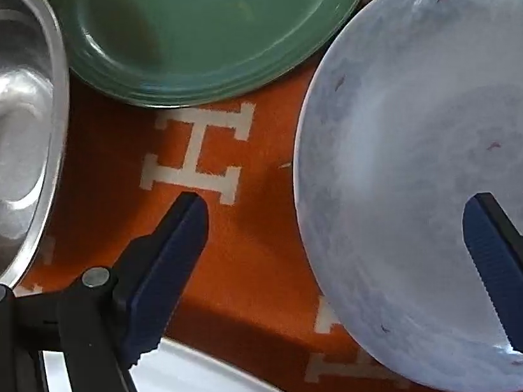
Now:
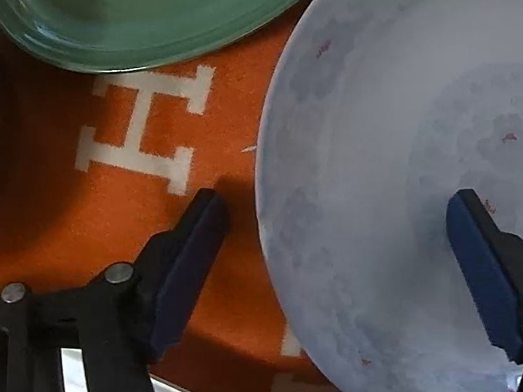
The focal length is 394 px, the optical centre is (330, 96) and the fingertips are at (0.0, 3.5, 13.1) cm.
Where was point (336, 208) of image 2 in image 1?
[355, 204]
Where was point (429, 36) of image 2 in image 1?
[420, 69]
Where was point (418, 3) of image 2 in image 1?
[412, 43]
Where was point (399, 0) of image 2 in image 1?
[396, 42]
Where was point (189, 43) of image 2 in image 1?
[233, 84]
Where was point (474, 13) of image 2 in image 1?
[457, 47]
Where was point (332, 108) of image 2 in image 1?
[348, 128]
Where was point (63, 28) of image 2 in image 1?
[126, 72]
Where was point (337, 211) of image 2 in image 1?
[356, 206]
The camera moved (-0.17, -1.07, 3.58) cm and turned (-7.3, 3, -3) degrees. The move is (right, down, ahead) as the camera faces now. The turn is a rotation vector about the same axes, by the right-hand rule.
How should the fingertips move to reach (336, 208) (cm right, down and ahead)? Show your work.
Same point in image 1: (355, 204)
Lens distortion: small
Without the rotation = (355, 204) rotated by (7.3, -3, 3) degrees = (330, 152)
Disparity in y = 152 − 208 = -56 px
Pixels from centre = 152 − 96 = 56 px
Depth = (focal length × move down − pixels from centre × move ahead) ÷ disparity = (394 × (-1.07) − 56 × 3.58) ÷ (-56) = (-421.58 − 200.48) ÷ (-56) = -622.06 ÷ (-56) = 11.1 cm
Right of the camera = (x − centre x) × depth ÷ focal length = (336 − 330) × 11.1 ÷ 394 = 0.2 cm
Down from the camera = (y − centre y) × depth ÷ focal length = (208 − 96) × 11.1 ÷ 394 = 3.2 cm
From the fingertips = (right, down, depth) − fingertips = (0.2, 3.2, 11.1) − (0.0, 3.5, 13.1) = (0.2, -0.3, -2.0) cm
Would closing now pinch that exact spot? yes
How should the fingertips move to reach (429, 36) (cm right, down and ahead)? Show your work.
Same point in image 1: (420, 69)
Lens distortion: small
Without the rotation = (420, 69) rotated by (7.3, -3, 3) degrees = (402, 23)
Disparity in x = 402 − 429 = -27 px
Pixels from centre = 402 − 330 = 72 px
Depth = (focal length × move right − pixels from centre × move ahead) ÷ disparity = (394 × (-0.17) − 72 × 3.58) ÷ (-27) = (-66.98 − 257.76) ÷ (-27) = -324.74 ÷ (-27) = 12.0 cm
Right of the camera = (x − centre x) × depth ÷ focal length = (429 − 330) × 12.0 ÷ 394 = 3.0 cm
Down from the camera = (y − centre y) × depth ÷ focal length = (36 − 96) × 12.0 ÷ 394 = -1.8 cm
From the fingertips = (right, down, depth) − fingertips = (3.0, -1.8, 12.0) − (0.0, 3.5, 13.1) = (3.0, -5.3, -1.1) cm
Would closing now pinch that exact spot? no
